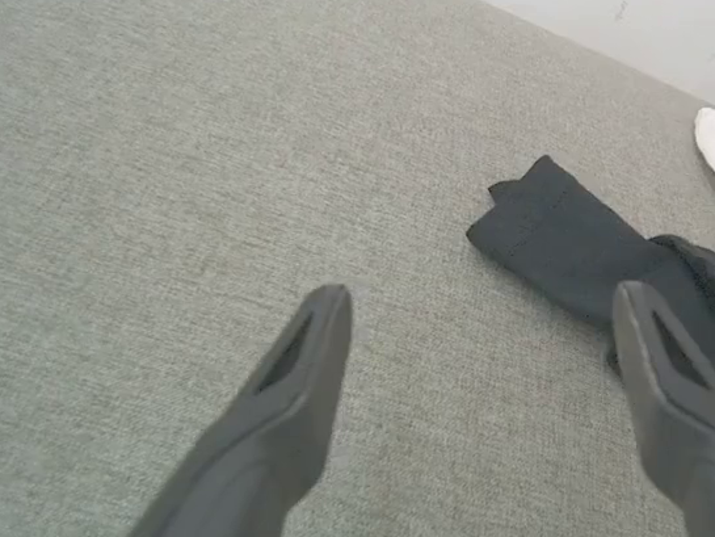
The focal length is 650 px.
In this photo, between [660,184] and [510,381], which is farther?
[660,184]

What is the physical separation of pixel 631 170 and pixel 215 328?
0.684 ft

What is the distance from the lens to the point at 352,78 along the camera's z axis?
29.5 centimetres

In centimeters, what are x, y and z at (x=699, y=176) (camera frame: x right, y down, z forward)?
(17.8, -4.7, 31.1)

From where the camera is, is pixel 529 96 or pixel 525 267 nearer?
pixel 525 267

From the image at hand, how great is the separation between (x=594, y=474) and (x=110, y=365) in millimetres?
141

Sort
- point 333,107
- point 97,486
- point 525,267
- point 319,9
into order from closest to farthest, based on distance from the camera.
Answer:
point 97,486
point 525,267
point 333,107
point 319,9

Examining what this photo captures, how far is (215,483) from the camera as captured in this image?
0.237 feet

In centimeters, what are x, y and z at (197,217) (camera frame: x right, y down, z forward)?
(-5.0, -1.7, 22.1)

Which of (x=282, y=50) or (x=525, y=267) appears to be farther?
(x=282, y=50)

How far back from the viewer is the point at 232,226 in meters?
0.22

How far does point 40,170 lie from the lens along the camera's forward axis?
0.22m

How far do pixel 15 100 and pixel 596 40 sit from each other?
51.3 cm

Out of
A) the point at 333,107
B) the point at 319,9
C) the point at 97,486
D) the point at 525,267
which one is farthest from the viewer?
the point at 319,9

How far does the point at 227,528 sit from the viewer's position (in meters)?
0.07

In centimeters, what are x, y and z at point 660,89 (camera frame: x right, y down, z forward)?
(19.5, -11.6, 38.6)

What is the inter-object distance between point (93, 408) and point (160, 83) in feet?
0.42

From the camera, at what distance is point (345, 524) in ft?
0.58

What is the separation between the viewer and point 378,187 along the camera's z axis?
247 mm

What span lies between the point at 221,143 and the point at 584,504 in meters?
0.17

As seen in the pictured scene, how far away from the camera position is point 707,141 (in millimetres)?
325

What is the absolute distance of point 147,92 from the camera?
254mm

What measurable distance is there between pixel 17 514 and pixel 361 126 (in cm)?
16.9
